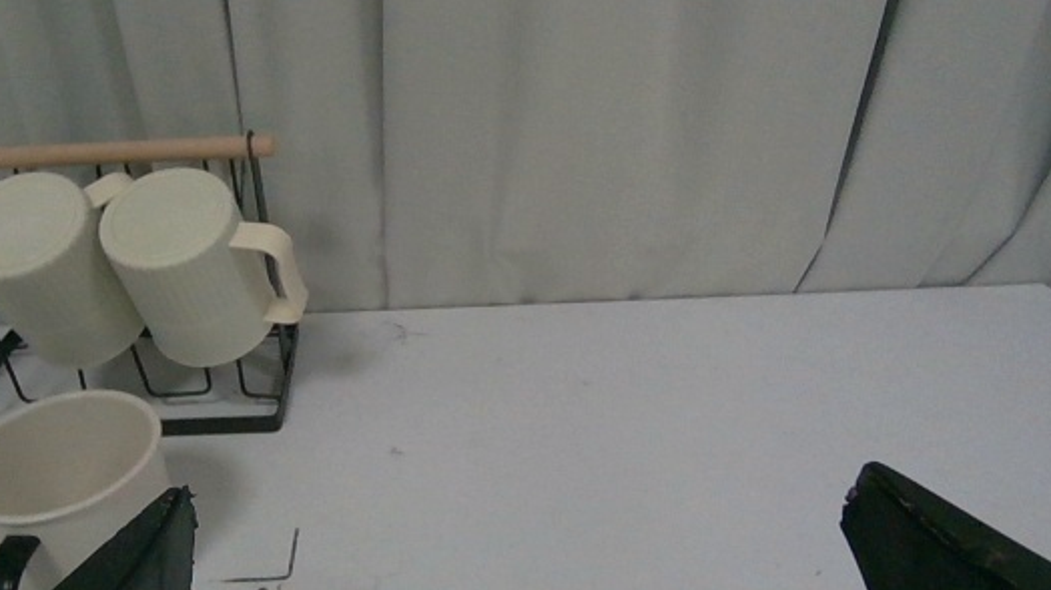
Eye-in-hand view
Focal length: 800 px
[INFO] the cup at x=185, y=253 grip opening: 9 centimeters
